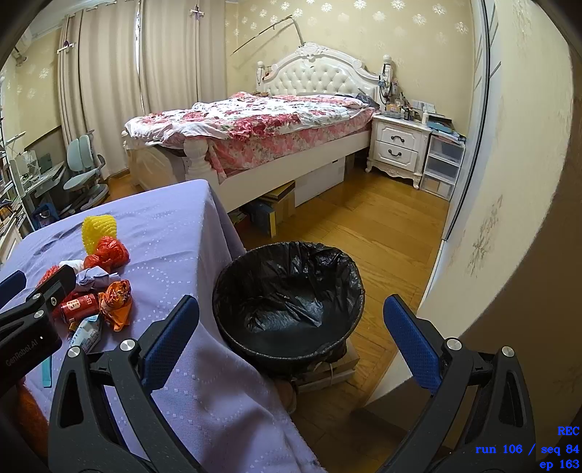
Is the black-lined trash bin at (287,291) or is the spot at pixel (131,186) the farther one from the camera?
the spot at pixel (131,186)
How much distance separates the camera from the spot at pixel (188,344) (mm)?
174 mm
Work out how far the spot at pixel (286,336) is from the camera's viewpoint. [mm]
405 mm
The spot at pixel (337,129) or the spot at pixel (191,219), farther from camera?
the spot at pixel (337,129)
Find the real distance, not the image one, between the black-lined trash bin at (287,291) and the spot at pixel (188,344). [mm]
309 mm
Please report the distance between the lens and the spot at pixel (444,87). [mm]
1383 mm
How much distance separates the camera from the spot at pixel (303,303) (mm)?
458 mm
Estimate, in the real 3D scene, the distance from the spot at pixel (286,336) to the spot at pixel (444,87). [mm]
2343 mm
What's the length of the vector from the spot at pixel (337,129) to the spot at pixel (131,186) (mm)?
2168 mm
